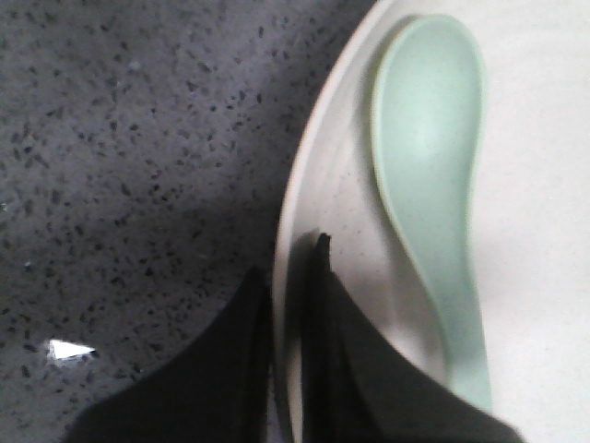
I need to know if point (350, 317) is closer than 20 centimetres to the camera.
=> yes
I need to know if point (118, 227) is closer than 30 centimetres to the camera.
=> yes
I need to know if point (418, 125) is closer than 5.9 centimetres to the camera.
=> no
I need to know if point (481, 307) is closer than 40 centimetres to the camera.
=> yes
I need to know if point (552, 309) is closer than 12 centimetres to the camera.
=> no
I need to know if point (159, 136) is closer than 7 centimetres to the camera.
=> no
